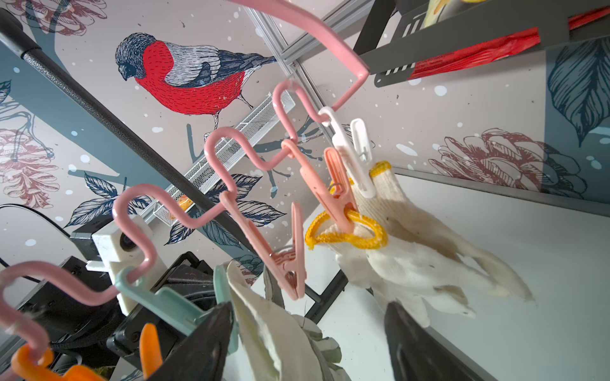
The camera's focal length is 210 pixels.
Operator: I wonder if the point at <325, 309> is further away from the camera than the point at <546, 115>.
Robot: yes
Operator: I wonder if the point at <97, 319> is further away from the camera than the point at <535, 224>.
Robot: no
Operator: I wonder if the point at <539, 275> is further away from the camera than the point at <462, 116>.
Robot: no
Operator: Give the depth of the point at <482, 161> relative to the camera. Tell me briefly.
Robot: The camera sees the point at <482, 161> at a depth of 47.3 centimeters.
